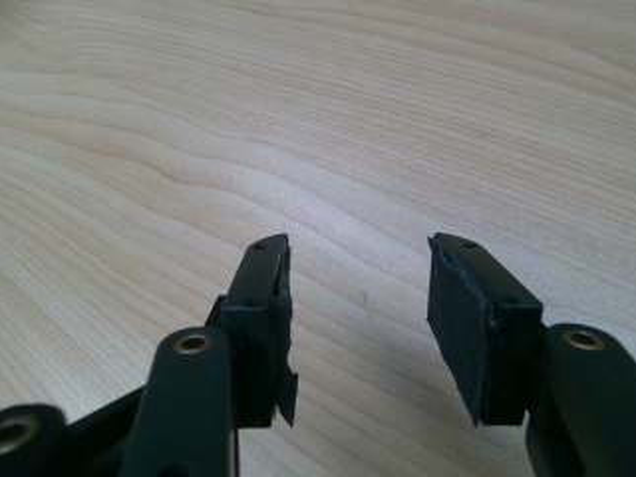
Let me know the depth of pixel (x=189, y=432). (Unit: centimetres) Leave out the unit.

5.1

how far away is pixel (x=233, y=348) from the camera in this shot
(Unit: centimetres) Leave out the unit.

7.1

Report the depth value at pixel (x=567, y=261). (Unit: centimetres) Leave out the unit.

13.2

